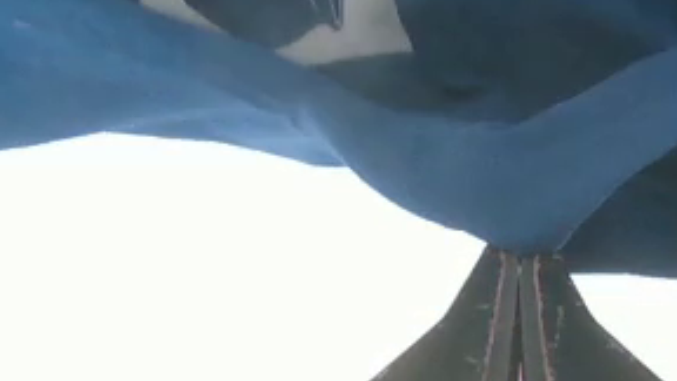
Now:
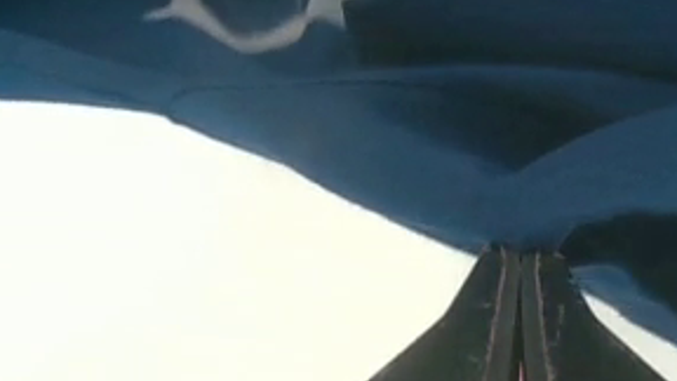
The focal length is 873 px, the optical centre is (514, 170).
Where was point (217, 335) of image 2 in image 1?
[203, 364]
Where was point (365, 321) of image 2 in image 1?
[370, 354]
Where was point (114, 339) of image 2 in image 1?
[86, 365]
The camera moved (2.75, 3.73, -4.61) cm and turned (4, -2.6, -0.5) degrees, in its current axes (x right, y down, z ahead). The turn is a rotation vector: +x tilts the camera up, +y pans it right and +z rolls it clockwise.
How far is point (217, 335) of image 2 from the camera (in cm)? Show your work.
Same point in image 1: (203, 364)
Lens distortion: small
Without the rotation = (203, 364) rotated by (-4, 2.6, 0.5) degrees = (240, 423)
Disparity in y = 423 - 335 = 88 px
Pixels from centre = 423 - 170 = 253 px
Depth = (focal length × move down - pixels from centre × move ahead) / disparity = (873 × 3.73 - 253 × (-4.61)) / 88 = (3256.29 - (-1166.33)) / 88 = 4422.62 / 88 = 50.3 cm
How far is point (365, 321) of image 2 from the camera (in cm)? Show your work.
Same point in image 1: (370, 354)
Lens distortion: small
Without the rotation = (370, 354) rotated by (-4, 2.6, 0.5) degrees = (406, 416)
Disparity in y = 416 - 321 = 95 px
Pixels from centre = 416 - 170 = 246 px
Depth = (focal length × move down - pixels from centre × move ahead) / disparity = (873 × 3.73 - 246 × (-4.61)) / 95 = (3256.29 - (-1134.06)) / 95 = 4390.35 / 95 = 46.2 cm
